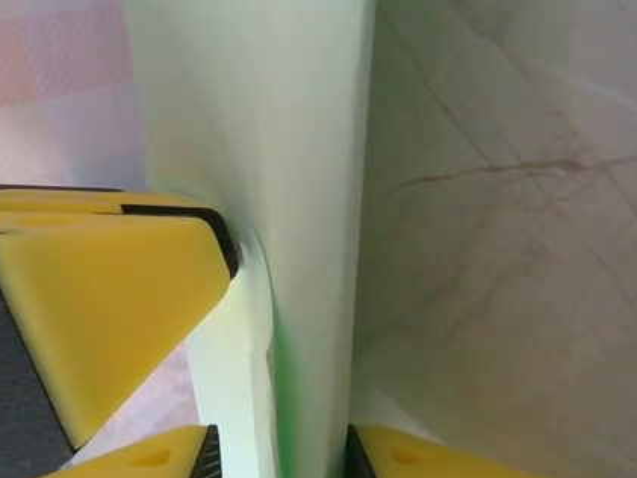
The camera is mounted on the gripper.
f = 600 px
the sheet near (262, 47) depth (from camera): 0.092 metres
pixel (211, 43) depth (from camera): 0.103 metres
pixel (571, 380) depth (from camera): 0.076 metres
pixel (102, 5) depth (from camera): 0.132 metres
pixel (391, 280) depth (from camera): 0.094 metres
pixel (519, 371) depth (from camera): 0.082 metres
